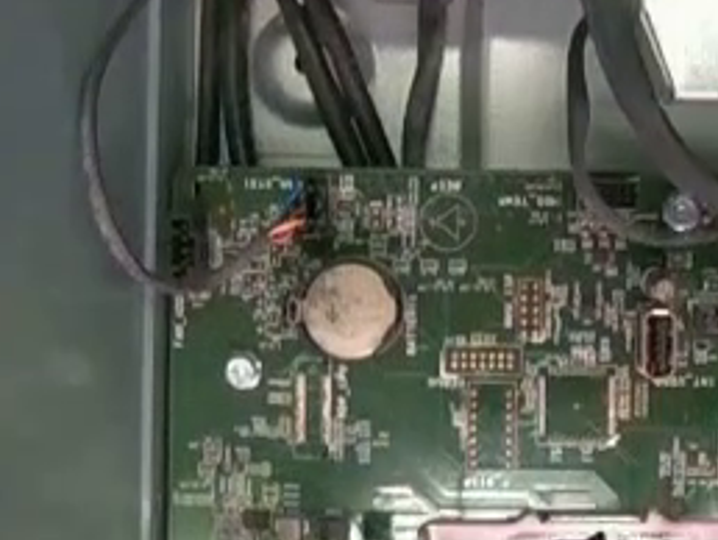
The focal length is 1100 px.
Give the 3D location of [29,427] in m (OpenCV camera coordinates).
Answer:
(-0.054, 0.026, 0.198)

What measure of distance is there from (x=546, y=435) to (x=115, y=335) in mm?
93

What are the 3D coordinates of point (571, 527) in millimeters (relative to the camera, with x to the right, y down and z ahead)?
(46, 56, 240)

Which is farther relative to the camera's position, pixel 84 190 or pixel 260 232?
pixel 260 232

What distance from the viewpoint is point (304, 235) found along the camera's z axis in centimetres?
24.7

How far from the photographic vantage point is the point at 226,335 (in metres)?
0.25

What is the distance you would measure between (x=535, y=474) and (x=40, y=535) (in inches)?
3.94

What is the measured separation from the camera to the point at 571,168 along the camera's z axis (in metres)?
0.24

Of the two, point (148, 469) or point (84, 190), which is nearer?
point (84, 190)

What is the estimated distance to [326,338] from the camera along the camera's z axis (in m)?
0.24

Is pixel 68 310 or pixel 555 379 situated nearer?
pixel 68 310

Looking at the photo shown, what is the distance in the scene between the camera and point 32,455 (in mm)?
200

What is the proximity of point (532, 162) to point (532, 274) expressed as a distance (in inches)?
1.09

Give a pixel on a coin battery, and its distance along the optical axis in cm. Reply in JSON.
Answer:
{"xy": [349, 304], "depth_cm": 24.1}

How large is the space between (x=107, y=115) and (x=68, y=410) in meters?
0.06

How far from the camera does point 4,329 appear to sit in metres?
0.19

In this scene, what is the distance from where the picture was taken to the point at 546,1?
0.815 feet

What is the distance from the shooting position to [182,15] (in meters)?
0.26
